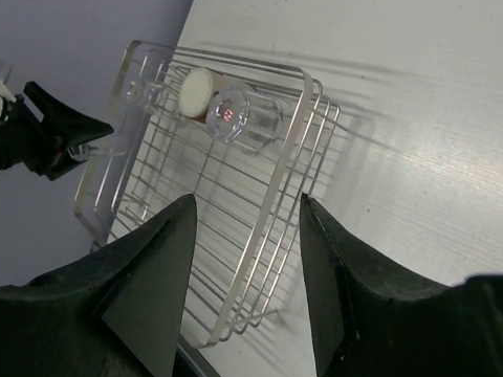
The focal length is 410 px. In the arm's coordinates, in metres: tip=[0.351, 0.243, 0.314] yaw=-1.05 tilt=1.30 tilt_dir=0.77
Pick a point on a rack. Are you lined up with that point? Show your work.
Rack: pixel (246, 263)
Going straight down, the gripper lands at: (490, 256)
Error right in the image ≈ -0.194 m
Error up in the image ≈ -0.002 m
Image right, in the arm's axes = (cos(yaw), sin(yaw)) = (cos(-1.05), sin(-1.05)) = (0.498, -0.867)
Image up, in the arm's axes = (-sin(yaw), cos(yaw)) = (0.867, 0.498)
Move = error right * image right + error up * image up = -0.194 * (0.498, -0.867) + (-0.002) * (0.867, 0.498) = (-0.098, 0.167) m
New position = tip + move = (0.351, 0.243) + (-0.098, 0.167) = (0.253, 0.410) m
Distance to move = sqrt((-0.098)^2 + 0.167^2) = 0.194 m
Lined up (within 0.02 m)? 0.194 >= 0.02, so no
